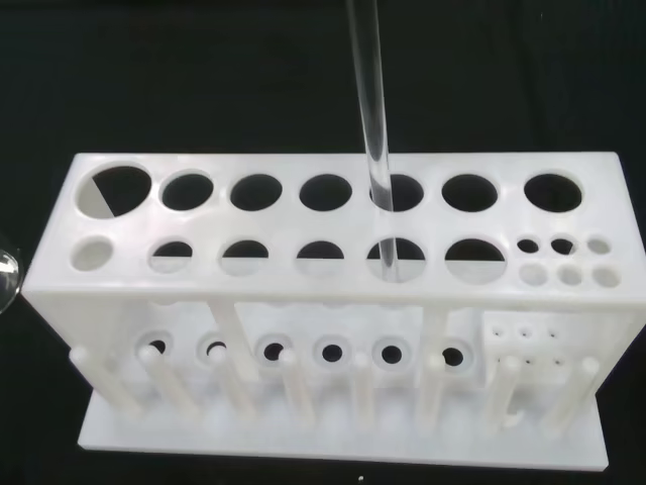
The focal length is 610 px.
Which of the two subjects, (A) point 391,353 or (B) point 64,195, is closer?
(B) point 64,195

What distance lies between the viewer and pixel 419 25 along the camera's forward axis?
1.451 feet

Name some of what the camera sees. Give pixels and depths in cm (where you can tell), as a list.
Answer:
- clear glass rod [372, 132]
- white test tube rack [333, 293]: 21.7 cm

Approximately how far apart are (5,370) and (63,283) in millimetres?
110

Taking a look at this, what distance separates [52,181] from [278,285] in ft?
0.724

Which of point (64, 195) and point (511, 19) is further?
point (511, 19)

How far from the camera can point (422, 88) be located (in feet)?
1.329

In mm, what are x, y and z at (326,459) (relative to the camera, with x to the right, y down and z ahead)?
(0, 95, 271)

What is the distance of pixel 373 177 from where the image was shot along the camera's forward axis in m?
0.224

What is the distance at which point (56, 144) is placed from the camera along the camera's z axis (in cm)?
39.4

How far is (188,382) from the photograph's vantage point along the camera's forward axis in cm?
29.1

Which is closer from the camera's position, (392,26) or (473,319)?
(473,319)

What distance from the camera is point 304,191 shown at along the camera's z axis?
0.255 m

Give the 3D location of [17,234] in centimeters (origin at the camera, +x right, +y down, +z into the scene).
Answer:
(-17.5, -0.5, 35.4)

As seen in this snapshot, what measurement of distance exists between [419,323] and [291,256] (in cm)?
9.9

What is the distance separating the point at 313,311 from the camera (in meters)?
0.309

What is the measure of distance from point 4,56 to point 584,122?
1.315 feet

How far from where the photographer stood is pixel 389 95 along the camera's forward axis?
15.88 inches
